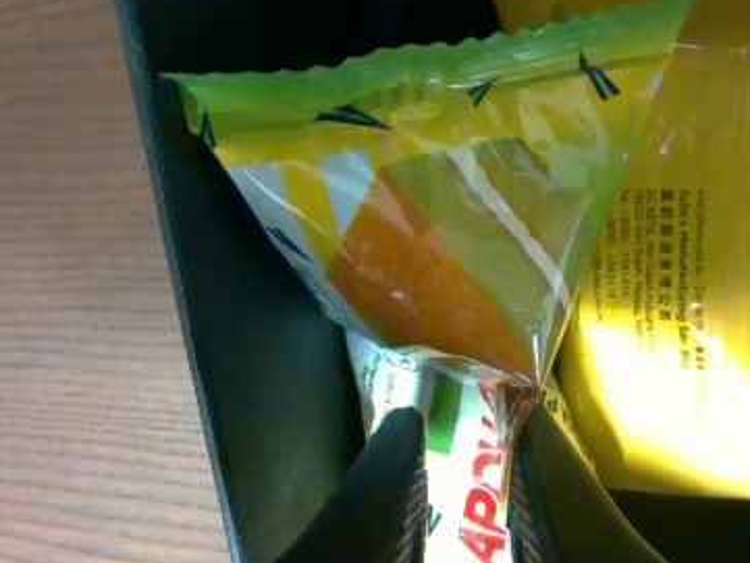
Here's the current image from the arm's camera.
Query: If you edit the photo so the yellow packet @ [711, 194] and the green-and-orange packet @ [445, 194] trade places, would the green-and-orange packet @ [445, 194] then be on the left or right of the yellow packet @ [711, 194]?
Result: right
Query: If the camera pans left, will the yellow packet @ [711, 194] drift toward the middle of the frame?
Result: no
